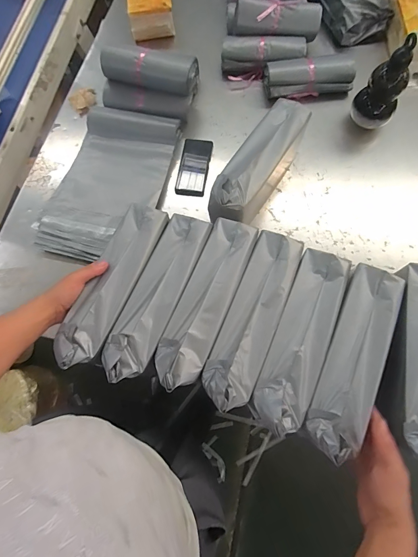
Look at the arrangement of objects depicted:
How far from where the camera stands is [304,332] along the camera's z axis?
539 millimetres

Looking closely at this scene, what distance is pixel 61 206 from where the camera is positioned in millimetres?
756

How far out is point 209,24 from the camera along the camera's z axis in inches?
45.89

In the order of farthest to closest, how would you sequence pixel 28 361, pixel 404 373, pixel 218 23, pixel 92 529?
pixel 28 361 > pixel 218 23 > pixel 404 373 > pixel 92 529

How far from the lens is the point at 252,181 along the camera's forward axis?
644 mm

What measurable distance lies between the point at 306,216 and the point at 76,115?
2.300ft

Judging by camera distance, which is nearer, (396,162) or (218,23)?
(396,162)

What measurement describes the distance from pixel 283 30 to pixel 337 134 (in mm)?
338

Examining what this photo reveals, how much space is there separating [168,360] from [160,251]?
205mm

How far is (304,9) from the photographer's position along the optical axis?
32.50 inches

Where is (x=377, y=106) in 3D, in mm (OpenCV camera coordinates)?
(423, -435, 767)

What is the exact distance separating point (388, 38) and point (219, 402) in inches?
44.59

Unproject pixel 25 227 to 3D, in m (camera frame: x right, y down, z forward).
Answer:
(-0.447, -0.127, 0.759)

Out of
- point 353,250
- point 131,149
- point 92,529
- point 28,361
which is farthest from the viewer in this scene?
point 28,361

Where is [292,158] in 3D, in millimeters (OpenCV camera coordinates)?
(217, -311, 796)

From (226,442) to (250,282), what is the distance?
1014 millimetres

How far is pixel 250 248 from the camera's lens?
1.925 feet

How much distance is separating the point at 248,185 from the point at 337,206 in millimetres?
261

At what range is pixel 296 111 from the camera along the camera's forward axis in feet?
2.227

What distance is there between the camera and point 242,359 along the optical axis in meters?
0.527

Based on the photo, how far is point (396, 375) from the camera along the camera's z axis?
52.2 cm

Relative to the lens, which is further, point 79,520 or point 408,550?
point 408,550

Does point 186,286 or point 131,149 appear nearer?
point 186,286
